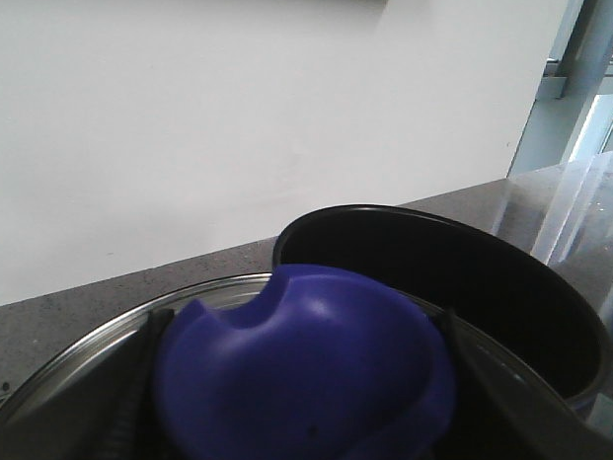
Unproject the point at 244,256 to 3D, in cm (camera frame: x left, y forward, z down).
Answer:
(6.4, 49.9, 2.7)

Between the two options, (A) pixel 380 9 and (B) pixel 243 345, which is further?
(A) pixel 380 9

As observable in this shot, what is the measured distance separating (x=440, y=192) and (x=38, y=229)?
537 mm

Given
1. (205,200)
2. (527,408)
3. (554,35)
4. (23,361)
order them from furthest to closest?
(554,35) → (205,200) → (23,361) → (527,408)

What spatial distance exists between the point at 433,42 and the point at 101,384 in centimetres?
56.3

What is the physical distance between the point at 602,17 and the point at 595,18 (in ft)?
0.06

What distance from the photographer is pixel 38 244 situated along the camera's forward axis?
385 millimetres

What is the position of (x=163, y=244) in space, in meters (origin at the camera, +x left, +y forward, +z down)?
(0.135, 0.459, 0.013)

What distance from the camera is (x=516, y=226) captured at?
66.0 centimetres

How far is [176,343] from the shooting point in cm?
8.5

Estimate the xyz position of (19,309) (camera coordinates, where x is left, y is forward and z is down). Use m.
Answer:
(0.229, 0.393, 0.063)

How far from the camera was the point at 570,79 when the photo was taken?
140.7cm

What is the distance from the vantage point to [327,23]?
44.6 centimetres

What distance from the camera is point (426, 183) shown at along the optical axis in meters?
0.69

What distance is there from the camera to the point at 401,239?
0.35 meters

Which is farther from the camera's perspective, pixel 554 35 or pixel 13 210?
pixel 554 35

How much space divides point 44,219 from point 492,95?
58.1 cm

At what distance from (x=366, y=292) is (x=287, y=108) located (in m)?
0.39

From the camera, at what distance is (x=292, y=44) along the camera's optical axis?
435mm

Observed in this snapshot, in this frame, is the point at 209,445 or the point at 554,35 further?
the point at 554,35

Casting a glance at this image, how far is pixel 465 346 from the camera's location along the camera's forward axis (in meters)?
0.09

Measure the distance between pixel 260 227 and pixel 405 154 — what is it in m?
0.22

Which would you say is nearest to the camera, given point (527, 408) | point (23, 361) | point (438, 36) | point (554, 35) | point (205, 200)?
point (527, 408)
